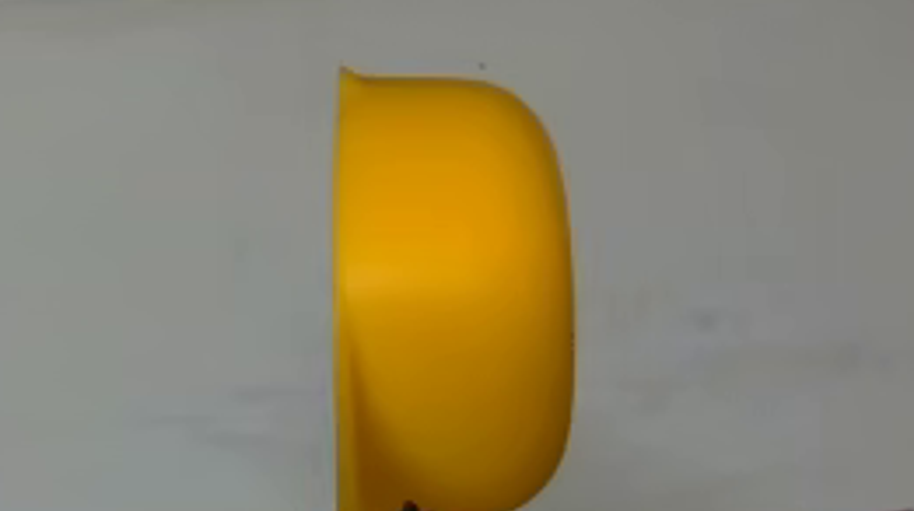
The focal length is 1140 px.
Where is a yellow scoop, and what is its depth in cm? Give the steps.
Position in the image: (453, 236)
Edge pixels: (337, 325), (572, 325)
Span in the image = 572 − 337 = 235 px
Physical span ≈ 2.2 cm
Distance = focal length × physical span ÷ span in the image = 1140 × 2.2 ÷ 235 = 10.7 cm
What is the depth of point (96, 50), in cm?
45.5
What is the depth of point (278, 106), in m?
0.480
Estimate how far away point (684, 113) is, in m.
0.515
